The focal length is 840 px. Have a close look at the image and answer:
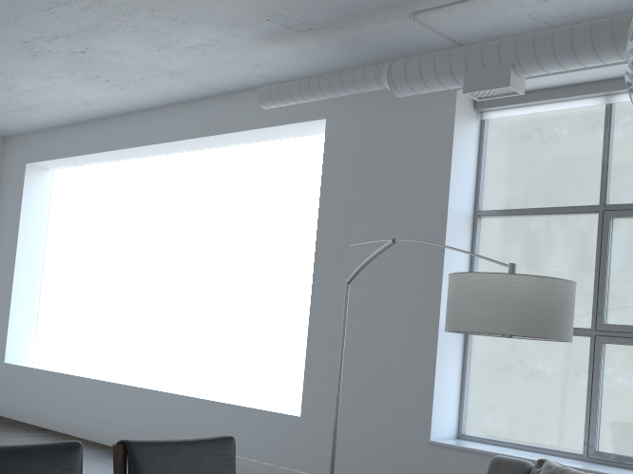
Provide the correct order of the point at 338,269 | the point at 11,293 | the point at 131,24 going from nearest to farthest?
the point at 131,24 < the point at 338,269 < the point at 11,293

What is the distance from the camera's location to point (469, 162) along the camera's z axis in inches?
231

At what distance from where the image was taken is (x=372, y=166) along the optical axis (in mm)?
6154

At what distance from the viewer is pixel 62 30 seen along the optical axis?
239 inches

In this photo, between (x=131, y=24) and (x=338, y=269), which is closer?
(x=131, y=24)

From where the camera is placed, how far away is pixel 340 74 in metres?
5.57

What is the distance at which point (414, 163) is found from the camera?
232 inches

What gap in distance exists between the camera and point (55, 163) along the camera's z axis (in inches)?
372

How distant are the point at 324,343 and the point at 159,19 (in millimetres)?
2560

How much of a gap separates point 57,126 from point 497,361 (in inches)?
383

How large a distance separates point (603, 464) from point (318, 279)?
2.37m

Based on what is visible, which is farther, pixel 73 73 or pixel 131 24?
pixel 73 73

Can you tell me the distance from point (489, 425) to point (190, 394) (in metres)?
9.43

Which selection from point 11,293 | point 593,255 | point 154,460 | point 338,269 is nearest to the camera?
point 154,460

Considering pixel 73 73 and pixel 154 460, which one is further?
pixel 73 73

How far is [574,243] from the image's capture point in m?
17.2

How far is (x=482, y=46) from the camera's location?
4843 mm

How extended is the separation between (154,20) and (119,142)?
2.85 meters

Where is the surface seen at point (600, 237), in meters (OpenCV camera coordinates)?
(1.75, 0.01, 5.28)

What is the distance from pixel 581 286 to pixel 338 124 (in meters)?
12.0

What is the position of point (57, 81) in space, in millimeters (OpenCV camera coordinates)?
(-2270, -1364, 7383)

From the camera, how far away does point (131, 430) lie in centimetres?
759

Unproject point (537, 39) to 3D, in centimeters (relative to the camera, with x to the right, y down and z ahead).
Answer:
(118, -105, 460)
